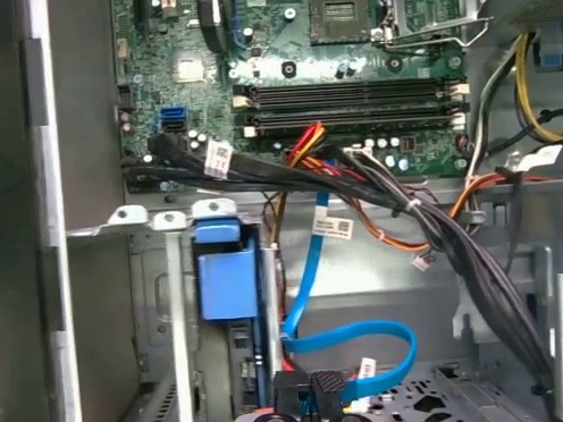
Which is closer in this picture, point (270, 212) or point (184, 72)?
point (270, 212)

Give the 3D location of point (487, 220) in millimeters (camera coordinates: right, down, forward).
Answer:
(134, 6, 292)

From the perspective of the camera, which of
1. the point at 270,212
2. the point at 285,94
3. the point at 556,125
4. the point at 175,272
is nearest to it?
the point at 175,272

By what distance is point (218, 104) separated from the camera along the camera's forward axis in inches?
12.38

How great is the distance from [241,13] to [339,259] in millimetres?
190

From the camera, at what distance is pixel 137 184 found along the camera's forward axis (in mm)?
309

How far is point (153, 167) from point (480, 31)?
0.234 metres

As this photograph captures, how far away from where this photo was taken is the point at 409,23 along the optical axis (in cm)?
31.8

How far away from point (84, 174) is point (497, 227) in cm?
24.3

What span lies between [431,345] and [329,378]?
0.216 m

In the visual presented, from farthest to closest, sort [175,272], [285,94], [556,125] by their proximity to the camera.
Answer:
[556,125]
[285,94]
[175,272]

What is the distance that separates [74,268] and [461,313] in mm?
227

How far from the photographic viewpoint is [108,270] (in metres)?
0.276

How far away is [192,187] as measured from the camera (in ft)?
1.059

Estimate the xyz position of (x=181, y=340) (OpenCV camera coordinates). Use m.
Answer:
(-0.040, 0.052, 0.179)

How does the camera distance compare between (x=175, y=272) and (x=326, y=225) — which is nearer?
(x=175, y=272)

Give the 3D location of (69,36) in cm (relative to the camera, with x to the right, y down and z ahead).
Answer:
(-10.8, -8.9, 22.9)

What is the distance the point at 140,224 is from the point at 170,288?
2.8 centimetres

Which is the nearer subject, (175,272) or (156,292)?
(175,272)

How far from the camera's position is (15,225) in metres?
0.158

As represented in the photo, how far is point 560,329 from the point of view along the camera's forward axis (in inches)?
7.12

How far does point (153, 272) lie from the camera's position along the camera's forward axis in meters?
0.328

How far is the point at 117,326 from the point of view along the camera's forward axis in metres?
0.281
